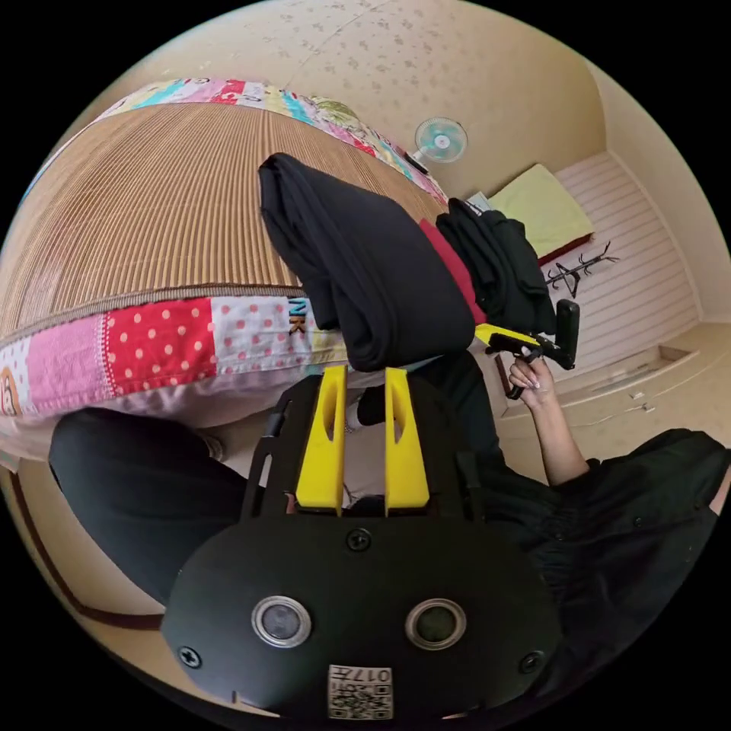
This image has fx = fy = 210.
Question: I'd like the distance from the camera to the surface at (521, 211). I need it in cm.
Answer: 177 centimetres

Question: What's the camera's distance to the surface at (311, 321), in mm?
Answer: 290 millimetres

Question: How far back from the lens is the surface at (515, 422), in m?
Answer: 1.72 metres

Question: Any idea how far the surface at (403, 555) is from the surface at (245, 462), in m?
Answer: 0.94 metres

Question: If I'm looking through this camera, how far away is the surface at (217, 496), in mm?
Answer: 186 millimetres

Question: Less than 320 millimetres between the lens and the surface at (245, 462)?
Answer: No

